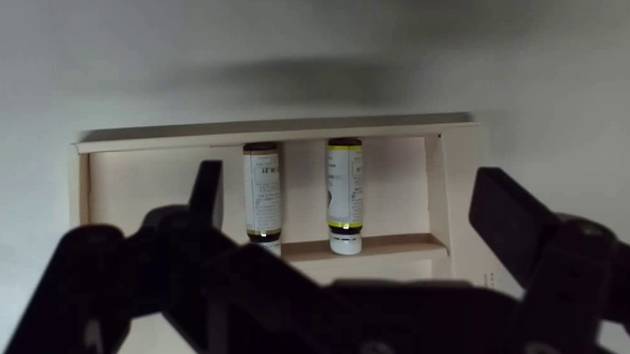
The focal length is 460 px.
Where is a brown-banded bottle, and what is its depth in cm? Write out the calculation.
Pixel: (262, 189)
Opposite edges: (245, 199), (281, 198)
Span in the image = sqrt((281 - 245)**2 + (199 - 198)**2) = 36 px
Physical span ~ 2.4 cm
Distance = focal length * physical span / span in the image = 460 * 2.4 / 36 = 30.7 cm
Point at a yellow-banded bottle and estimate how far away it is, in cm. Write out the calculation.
Pixel: (345, 183)
Opposite edges: (344, 138), (346, 254)
Span in the image = sqrt((346 - 344)**2 + (254 - 138)**2) = 116 px
Physical span ~ 8.1 cm
Distance = focal length * physical span / span in the image = 460 * 8.1 / 116 = 32.1 cm
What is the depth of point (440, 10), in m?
0.365
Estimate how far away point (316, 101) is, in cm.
34.3
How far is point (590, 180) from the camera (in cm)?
38.4
